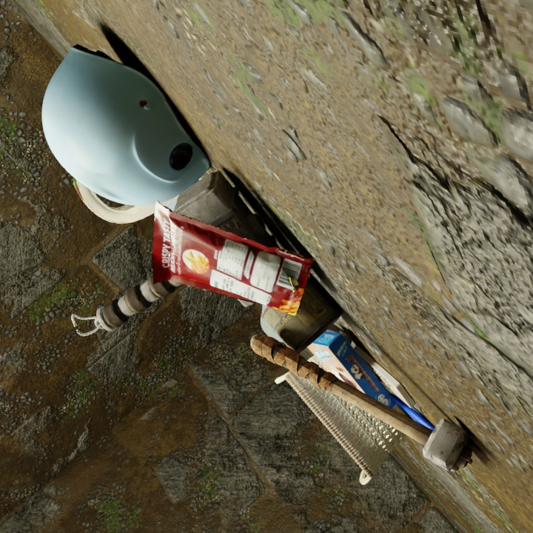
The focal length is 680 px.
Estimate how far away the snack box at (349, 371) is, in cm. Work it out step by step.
Endpoints: (327, 330), (393, 407)
Real size ≈ 15.9 cm
Size in the image = √((393 − 327)² + (407 − 330)²) = 101 px
Depth = focal length × real size ÷ size in the image = 680 × 15.9 ÷ 101 = 107.0 cm
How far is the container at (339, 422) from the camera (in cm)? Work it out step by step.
Endpoints: (286, 372), (372, 476)
Real size ≈ 25.0 cm
Size in the image = √((372 − 286)² + (476 − 372)²) = 135 px
Depth = focal length × real size ÷ size in the image = 680 × 25.0 ÷ 135 = 125.9 cm
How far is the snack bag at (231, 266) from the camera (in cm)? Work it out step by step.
Endpoints: (152, 241), (304, 291)
Real size ≈ 20.3 cm
Size in the image = √((304 − 152)² + (291 − 241)²) = 160 px
Depth = focal length × real size ÷ size in the image = 680 × 20.3 ÷ 160 = 86.3 cm
